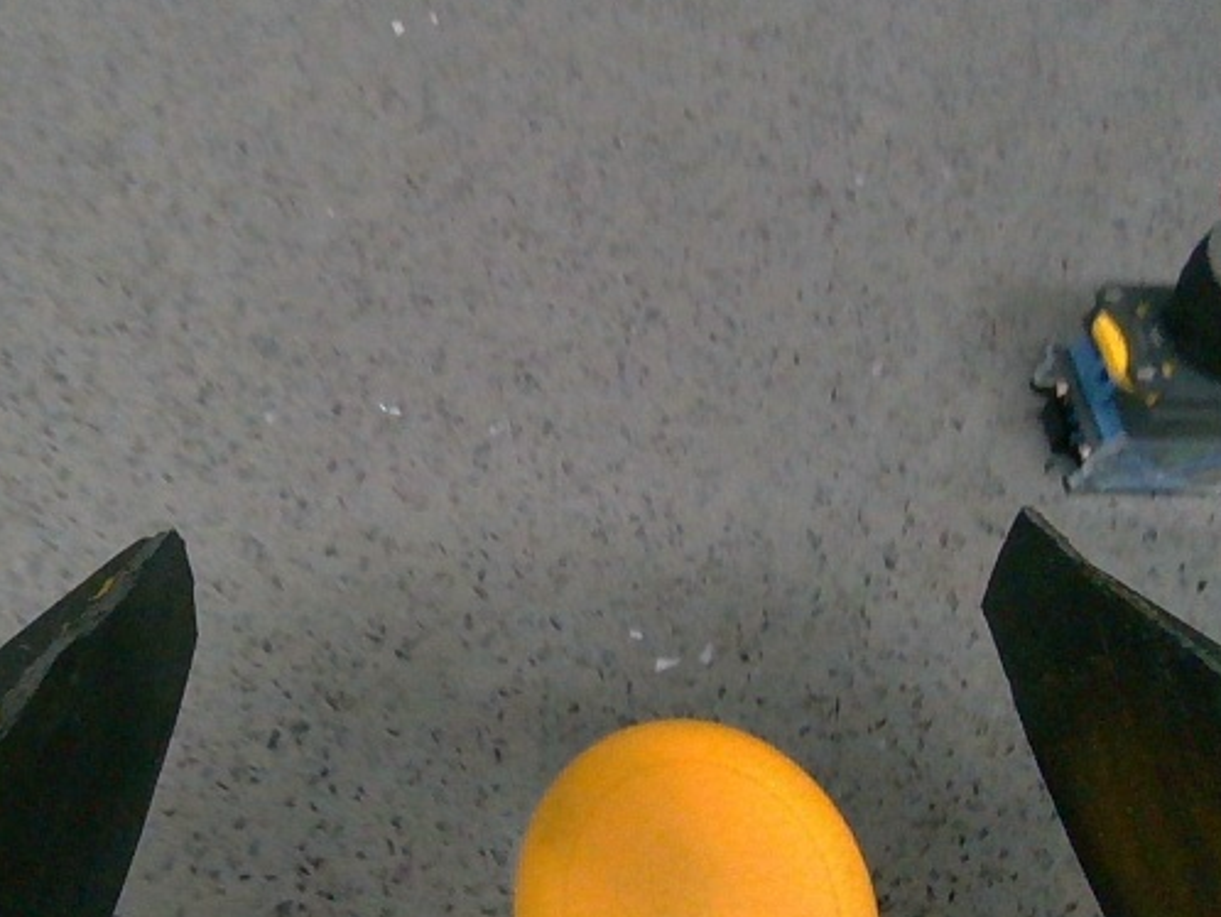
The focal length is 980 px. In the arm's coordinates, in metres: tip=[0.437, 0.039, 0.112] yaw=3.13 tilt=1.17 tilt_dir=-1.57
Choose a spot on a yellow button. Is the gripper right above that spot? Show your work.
Yellow button: at (695, 827)
Going straight down, the gripper lands at: (537, 781)
Offset right in the image ≈ 0.013 m
Offset up in the image ≈ -0.023 m
Image right, in the arm's axes = (cos(yaw), sin(yaw)) = (cos(3.13), sin(3.13)) = (-1.000, 0.012)
Image up, in the arm's axes = (-sin(yaw), cos(yaw)) = (-0.012, -1.000)
Move = offset right × image right + offset up × image up = 0.013 × (-1.000, 0.012) + (-0.023) × (-0.012, -1.000) = (-0.013, 0.023) m
Target = tip + move = (0.437, 0.039) + (-0.013, 0.023) = (0.424, 0.062) m
Length of the move = √((-0.013)² + 0.023²) = 0.026 m
Lined up (within 0.02 m)? 0.026 ≥ 0.02, so no
